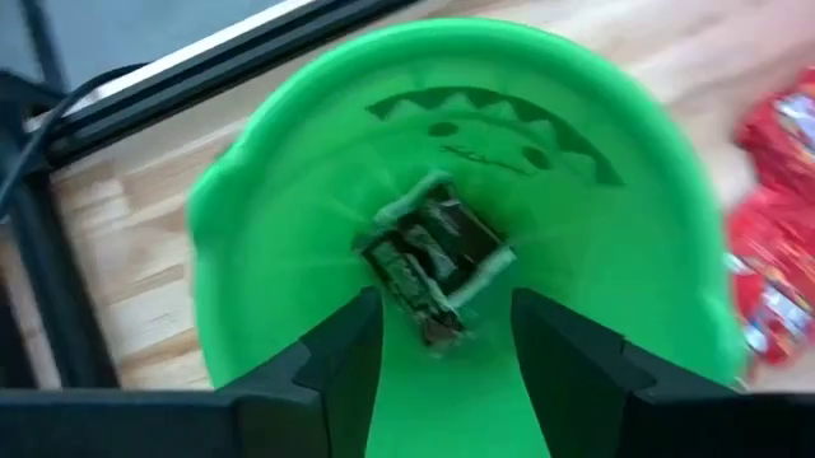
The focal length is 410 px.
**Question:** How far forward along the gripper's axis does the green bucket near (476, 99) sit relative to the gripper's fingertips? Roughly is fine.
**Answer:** Roughly 8 cm ahead of the tips.

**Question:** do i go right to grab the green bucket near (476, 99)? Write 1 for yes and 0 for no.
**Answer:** 1

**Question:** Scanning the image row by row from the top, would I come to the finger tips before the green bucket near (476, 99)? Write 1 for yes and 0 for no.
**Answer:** 0.

